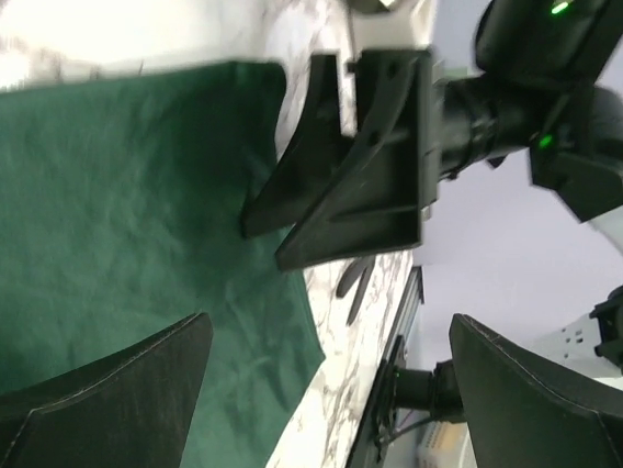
Query: Robot, how far are your fingertips from the marble at <60, 41>? [inches]
Result: 5.5
Query: Tell me the along-axis distance from the gripper's tips to the cloth at <123, 176>. [inches]
Result: 2.5
Query: Where is the cloth at <123, 176> left-right relative to the gripper fingers, and how far? [inches] Count right as positive.
Result: -3.5
